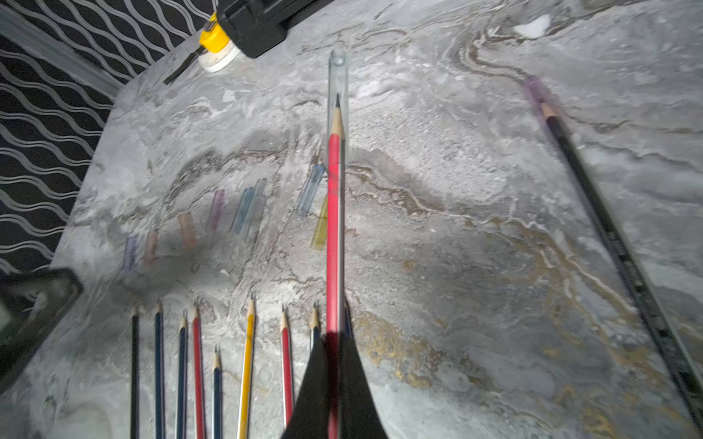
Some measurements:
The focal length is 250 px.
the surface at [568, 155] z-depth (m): 0.15
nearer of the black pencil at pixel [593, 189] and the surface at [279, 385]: black pencil at pixel [593, 189]
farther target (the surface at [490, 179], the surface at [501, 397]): surface at [490, 179]
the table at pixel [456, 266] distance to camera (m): 0.16
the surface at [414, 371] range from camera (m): 0.15
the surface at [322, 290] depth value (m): 0.20
